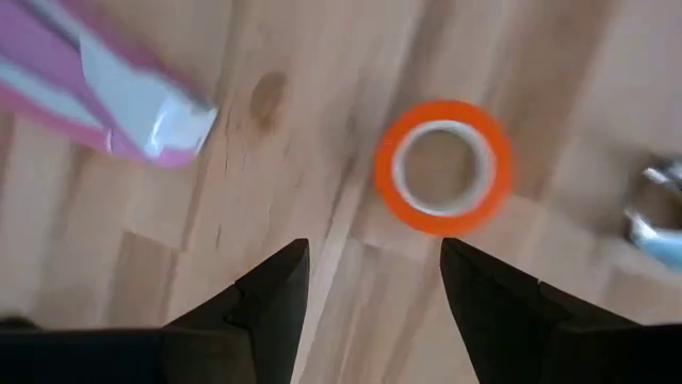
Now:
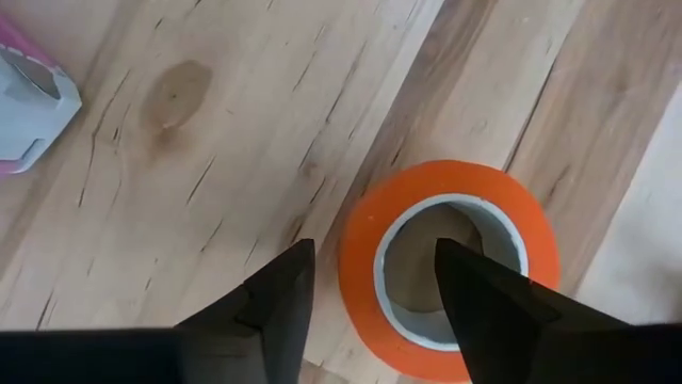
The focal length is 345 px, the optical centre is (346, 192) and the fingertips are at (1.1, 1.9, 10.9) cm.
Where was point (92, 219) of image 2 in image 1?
[234, 178]
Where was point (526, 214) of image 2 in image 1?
[491, 132]
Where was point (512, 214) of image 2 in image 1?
[482, 132]
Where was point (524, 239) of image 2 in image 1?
[492, 146]
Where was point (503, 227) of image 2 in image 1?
[476, 139]
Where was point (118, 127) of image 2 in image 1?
[238, 122]
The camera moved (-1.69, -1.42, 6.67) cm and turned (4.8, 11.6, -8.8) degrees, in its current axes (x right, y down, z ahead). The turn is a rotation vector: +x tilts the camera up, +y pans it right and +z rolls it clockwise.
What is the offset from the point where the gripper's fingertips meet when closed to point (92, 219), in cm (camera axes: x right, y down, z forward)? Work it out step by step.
In image 1: (234, 178)
Lens distortion: too large to triangulate
Depth ≈ 11.3 cm
Right of the camera = (x - centre x) × depth / focal length = (92 - 346) × 11.3 / 345 = -8.3 cm
Down from the camera = (y - centre y) × depth / focal length = (219 - 192) × 11.3 / 345 = 0.9 cm
From the fingertips = (right, down, depth) - fingertips = (-8.3, 0.9, 11.3) - (1.1, 1.9, 10.9) = (-9.4, -1.0, 0.4) cm
Between the fingers? no
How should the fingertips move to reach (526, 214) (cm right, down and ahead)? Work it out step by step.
In image 1: (491, 132)
Lens distortion: small
Without the rotation = (491, 132) rotated by (-4.8, -11.6, 8.8) degrees = (418, 180)
Shift in x = 418 - 526 = -108 px
Pixels from centre = 418 - 346 = 72 px
Depth = (focal length × move right - pixels from centre × move ahead) / shift = (345 × (-1.69) - 72 × 6.67) / (-108) = (-583.05 - 480.24) / (-108) = -1063.29 / (-108) = 9.8 cm
Right of the camera = (x - centre x) × depth / focal length = (526 - 346) × 9.8 / 345 = 5.1 cm
Down from the camera = (y - centre y) × depth / focal length = (214 - 192) × 9.8 / 345 = 0.6 cm
From the fingertips = (right, down, depth) - fingertips = (5.1, 0.6, 9.8) - (1.1, 1.9, 10.9) = (4.0, -1.3, -1.1) cm
Between the fingers? maybe
